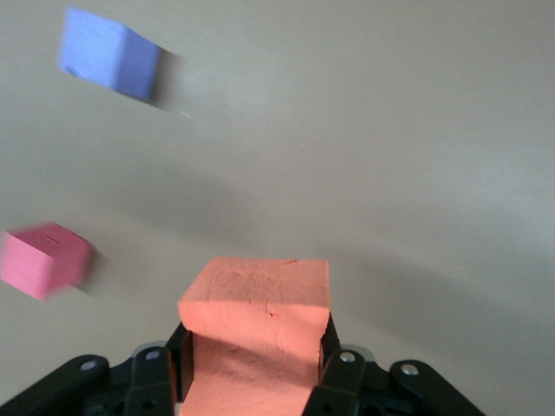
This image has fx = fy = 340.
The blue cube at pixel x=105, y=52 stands 6 cm high.
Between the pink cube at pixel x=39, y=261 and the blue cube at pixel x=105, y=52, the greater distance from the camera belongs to the pink cube.
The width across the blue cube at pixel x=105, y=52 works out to 6 cm.
